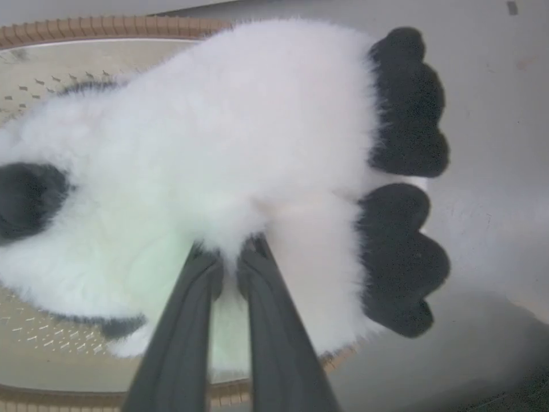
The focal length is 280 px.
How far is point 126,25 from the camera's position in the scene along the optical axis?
0.168m

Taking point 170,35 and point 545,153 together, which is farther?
point 545,153

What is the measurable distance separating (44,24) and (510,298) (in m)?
0.597

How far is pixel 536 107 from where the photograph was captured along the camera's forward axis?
417 millimetres

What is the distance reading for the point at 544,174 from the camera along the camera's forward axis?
0.423 meters

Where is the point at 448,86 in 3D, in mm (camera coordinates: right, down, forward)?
(227, -157, 387)

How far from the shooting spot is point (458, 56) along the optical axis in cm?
38.8

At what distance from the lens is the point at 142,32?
17.5cm

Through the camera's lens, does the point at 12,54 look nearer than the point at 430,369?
Yes

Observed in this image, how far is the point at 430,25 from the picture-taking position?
37.7 centimetres

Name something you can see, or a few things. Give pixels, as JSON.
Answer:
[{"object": "plush toy", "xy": [217, 142]}]

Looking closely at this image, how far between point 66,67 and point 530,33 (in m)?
0.583

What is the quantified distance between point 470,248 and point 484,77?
0.232 metres

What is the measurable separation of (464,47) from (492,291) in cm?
33.2

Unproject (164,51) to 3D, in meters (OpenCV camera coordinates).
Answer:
(-0.082, -0.115, 0.195)

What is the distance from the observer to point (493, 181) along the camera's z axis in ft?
1.333

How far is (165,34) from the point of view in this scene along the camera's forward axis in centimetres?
17.9
